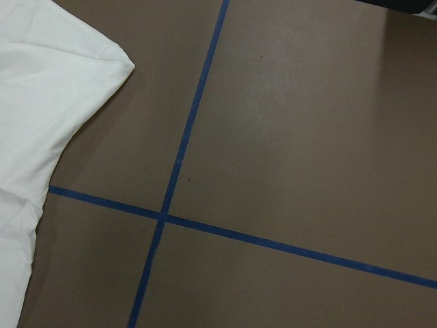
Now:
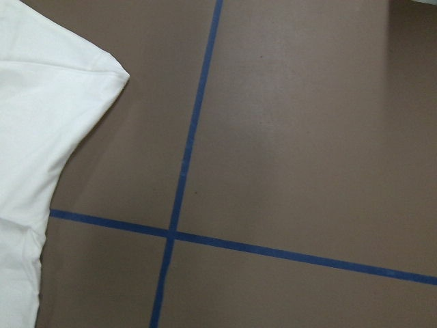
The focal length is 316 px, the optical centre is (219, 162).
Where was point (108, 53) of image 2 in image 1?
[116, 44]
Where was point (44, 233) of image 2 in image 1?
[42, 207]
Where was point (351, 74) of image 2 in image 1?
[346, 79]
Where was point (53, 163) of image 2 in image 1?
[56, 142]
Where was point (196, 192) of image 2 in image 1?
[189, 179]
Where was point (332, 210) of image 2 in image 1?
[318, 206]
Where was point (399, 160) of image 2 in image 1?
[386, 163]
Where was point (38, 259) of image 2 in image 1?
[34, 231]
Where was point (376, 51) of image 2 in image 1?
[371, 59]
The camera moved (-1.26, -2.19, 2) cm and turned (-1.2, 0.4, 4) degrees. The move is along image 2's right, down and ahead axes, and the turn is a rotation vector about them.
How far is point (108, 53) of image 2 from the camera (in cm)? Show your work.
Match in image 1: (116, 44)
Lens distortion: small
With the camera's turn undone = (116, 44) rotated by (1.2, -0.4, -4) degrees = (104, 44)
Shift in y = 44 − 53 = -9 px, too small to triangulate
Depth by eye ≈ 44.4 cm
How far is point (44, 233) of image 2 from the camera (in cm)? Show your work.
Match in image 1: (42, 207)
Lens distortion: small
With the camera's turn undone = (42, 207) rotated by (1.2, -0.4, -4) degrees = (43, 213)
Shift in y = 213 − 233 = -20 px
Pixels from centre = 213 − 162 = 51 px
Depth = (focal length × move down − pixels from centre × move ahead) / shift = (316 × (-2.19) − 51 × 2) / (-20) = (-692.04 − 102) / (-20) = -794.04 / (-20) = 39.7 cm
